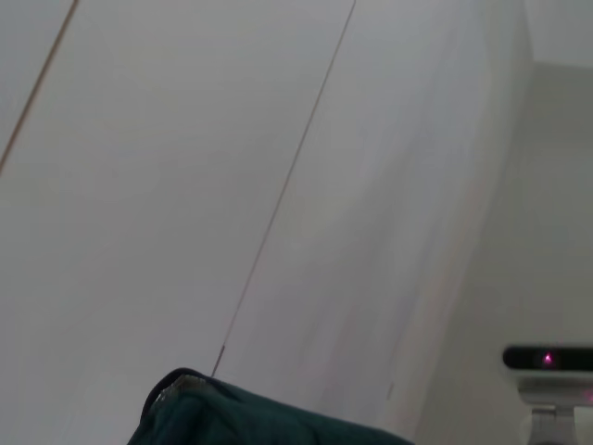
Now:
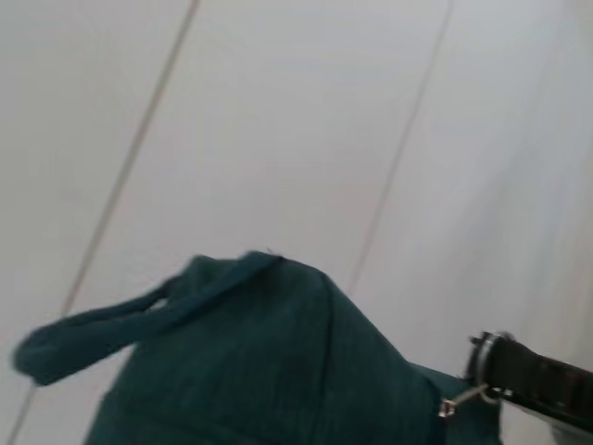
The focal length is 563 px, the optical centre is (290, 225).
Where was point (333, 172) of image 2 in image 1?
[235, 158]
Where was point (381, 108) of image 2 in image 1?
[285, 92]
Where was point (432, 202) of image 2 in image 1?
[332, 185]
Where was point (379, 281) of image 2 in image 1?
[279, 265]
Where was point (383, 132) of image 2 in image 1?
[286, 116]
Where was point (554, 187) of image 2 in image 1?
[442, 167]
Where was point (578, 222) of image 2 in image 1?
[461, 198]
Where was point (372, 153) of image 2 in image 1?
[276, 138]
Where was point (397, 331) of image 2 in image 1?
[295, 312]
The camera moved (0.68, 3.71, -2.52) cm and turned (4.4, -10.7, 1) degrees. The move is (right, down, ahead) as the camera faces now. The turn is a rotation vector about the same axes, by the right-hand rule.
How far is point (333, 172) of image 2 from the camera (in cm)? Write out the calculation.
Match in image 1: (235, 158)
Lens distortion: small
Without the rotation = (235, 158) rotated by (-4.4, 10.7, -1) degrees = (340, 202)
Disparity in y = 202 − 172 = 30 px
Pixels from centre = 202 − 225 = -23 px
Depth = (focal length × move down − pixels from centre × move ahead) / disparity = (563 × 3.71 − (-23) × (-2.52)) / 30 = (2088.73 − 57.96) / 30 = 2030.77 / 30 = 67.7 cm
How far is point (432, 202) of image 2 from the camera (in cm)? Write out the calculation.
Match in image 1: (332, 185)
Lens distortion: small
Without the rotation = (332, 185) rotated by (-4.4, 10.7, -1) degrees = (440, 226)
Disparity in y = 226 − 202 = 24 px
Pixels from centre = 226 − 225 = 1 px
Depth = (focal length × move down − pixels from centre × move ahead) / disparity = (563 × 3.71 − 1 × (-2.52)) / 24 = (2088.73 − (-2.52)) / 24 = 2091.25 / 24 = 87.1 cm
